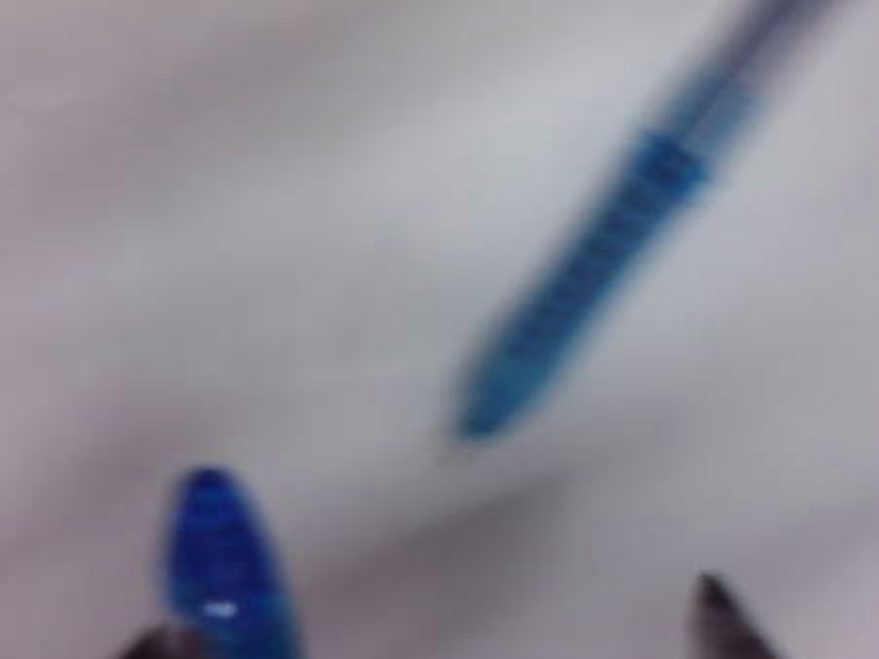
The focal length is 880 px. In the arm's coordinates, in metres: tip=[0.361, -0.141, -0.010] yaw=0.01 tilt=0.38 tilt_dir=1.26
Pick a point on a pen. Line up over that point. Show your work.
Pen: pixel (628, 231)
Going straight down, the gripper lands at: (454, 484)
Error right in the image ≈ 0.023 m
Error up in the image ≈ 0.037 m
Image right, in the arm's axes = (cos(yaw), sin(yaw)) = (cos(0.01), sin(0.01)) = (1.000, 0.010)
Image up, in the arm's axes = (-sin(yaw), cos(yaw)) = (-0.010, 1.000)
Move = error right * image right + error up * image up = 0.023 * (1.000, 0.010) + 0.037 * (-0.010, 1.000) = (0.023, 0.037) m
New position = tip + move = (0.361, -0.141) + (0.023, 0.037) = (0.384, -0.104) m
Distance to move = sqrt(0.023^2 + 0.037^2) = 0.044 m
Lined up before the move (within 0.02 m)? 0.044 >= 0.02, so no
